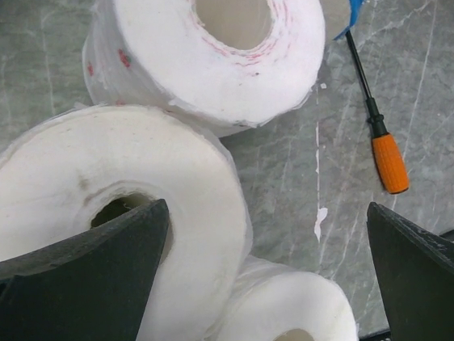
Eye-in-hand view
gripper tip distance to the screwdriver at (384, 147): 9.9 inches
camera-to-white roll at (106, 155) distance: 5.6 inches
left or right from the jaws to the white roll at (106, 155): left
